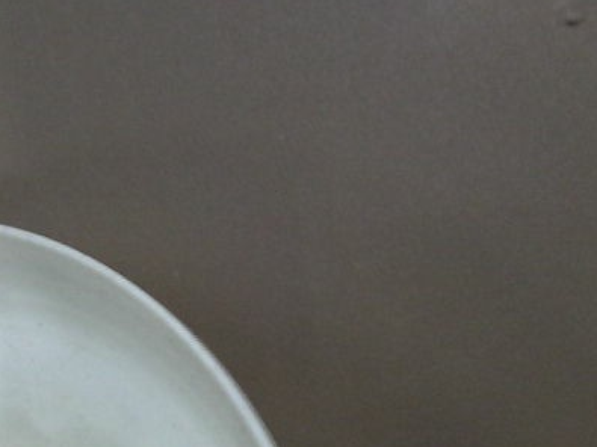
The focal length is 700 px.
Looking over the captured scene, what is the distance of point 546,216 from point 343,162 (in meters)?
0.049

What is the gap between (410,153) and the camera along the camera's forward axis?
17.1 centimetres

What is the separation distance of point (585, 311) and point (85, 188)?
126 mm

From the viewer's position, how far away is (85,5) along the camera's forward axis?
0.589ft

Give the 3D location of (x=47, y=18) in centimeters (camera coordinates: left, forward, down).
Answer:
(6.4, 18.0, -5.2)

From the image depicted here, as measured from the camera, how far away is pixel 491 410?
0.546 ft

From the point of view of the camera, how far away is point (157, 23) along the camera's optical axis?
17.7cm

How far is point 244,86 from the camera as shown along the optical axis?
175 millimetres

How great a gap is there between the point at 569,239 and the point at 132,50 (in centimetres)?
11.6

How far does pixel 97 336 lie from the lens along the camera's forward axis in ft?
0.562

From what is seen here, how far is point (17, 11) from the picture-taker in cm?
18.1

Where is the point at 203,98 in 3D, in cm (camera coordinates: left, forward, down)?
(2.4, 17.6, -3.1)

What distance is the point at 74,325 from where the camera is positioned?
0.172m

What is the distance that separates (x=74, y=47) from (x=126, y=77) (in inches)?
0.62

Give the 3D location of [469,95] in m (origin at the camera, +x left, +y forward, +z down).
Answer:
(-0.040, 0.170, -0.030)

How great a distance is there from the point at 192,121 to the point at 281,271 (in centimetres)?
4.4

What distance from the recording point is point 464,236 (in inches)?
6.64
